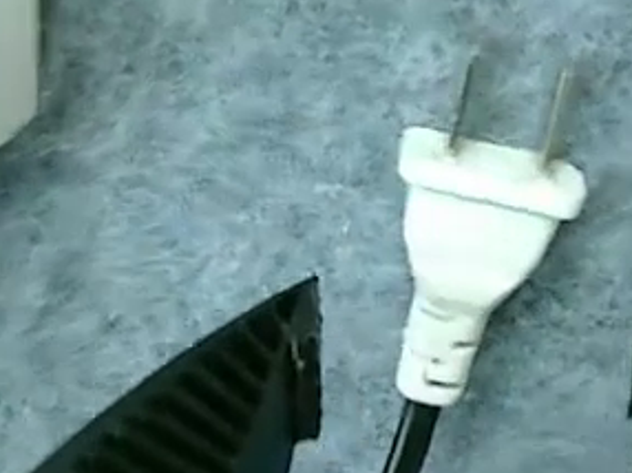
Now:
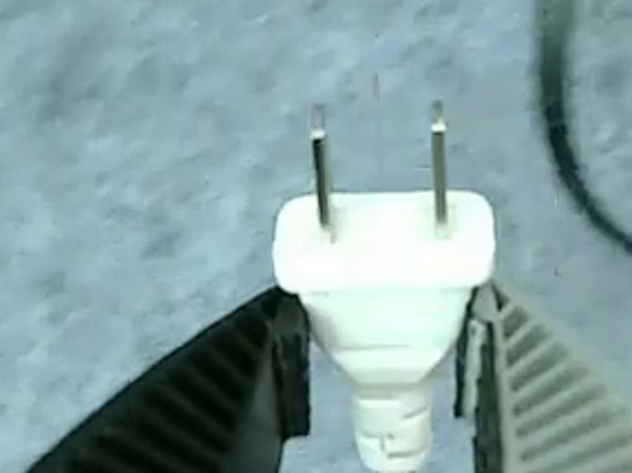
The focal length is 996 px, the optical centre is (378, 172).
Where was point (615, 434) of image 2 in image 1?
on the gripper
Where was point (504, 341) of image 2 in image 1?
on the gripper
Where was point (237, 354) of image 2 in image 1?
on the gripper
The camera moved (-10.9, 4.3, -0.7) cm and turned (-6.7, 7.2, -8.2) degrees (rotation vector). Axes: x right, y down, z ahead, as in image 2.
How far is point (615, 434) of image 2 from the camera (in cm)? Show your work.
In image 1: it moves with the camera, so can't triangulate
Depth ≈ 10.0 cm
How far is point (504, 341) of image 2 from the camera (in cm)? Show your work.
In image 1: it moves with the camera, so can't triangulate
Depth ≈ 11.6 cm
